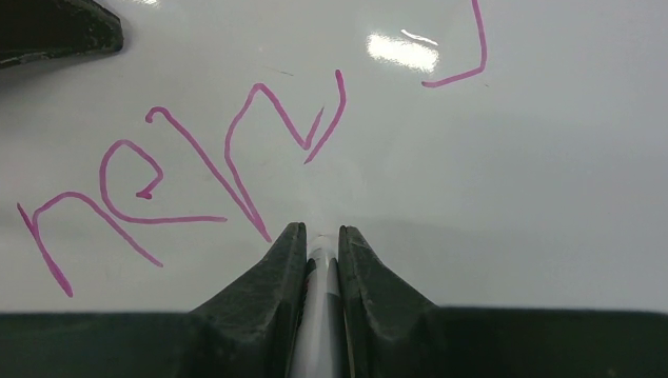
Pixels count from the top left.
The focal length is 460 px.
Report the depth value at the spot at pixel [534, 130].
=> About 7.3 inches
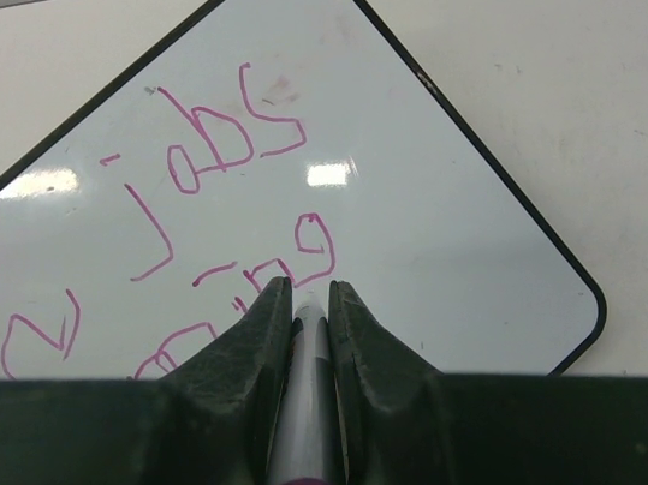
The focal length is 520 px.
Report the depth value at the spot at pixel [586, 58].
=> About 16.5 inches
